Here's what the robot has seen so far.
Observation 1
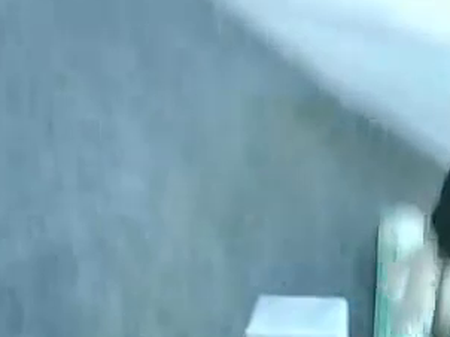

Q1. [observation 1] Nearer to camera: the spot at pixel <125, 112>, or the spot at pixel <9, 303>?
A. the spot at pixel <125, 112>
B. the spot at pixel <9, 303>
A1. B.

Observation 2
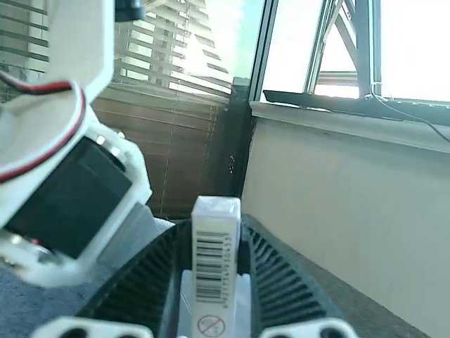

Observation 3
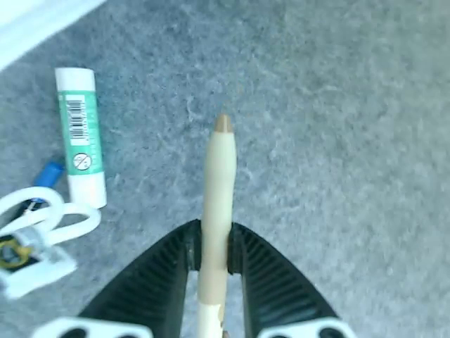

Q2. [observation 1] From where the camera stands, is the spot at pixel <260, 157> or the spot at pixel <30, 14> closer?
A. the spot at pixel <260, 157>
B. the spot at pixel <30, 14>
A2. A.

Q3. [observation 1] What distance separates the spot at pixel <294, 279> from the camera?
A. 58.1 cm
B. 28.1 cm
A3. B.

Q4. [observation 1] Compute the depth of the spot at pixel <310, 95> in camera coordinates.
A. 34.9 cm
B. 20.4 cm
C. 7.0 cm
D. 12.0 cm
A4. A.

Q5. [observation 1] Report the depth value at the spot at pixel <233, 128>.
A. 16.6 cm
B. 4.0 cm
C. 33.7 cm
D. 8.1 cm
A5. C.

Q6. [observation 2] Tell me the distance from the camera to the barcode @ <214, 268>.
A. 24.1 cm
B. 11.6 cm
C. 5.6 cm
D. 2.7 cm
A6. B.

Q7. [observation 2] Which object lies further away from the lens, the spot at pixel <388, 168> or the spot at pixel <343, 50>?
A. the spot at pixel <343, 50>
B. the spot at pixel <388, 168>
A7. A.

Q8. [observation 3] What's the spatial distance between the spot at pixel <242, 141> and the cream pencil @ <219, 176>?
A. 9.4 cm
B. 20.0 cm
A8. A.

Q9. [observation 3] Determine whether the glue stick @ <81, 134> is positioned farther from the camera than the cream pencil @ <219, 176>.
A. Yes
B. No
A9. A.

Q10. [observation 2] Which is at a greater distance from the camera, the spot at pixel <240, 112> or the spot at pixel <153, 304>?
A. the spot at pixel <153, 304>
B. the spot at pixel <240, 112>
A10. B.

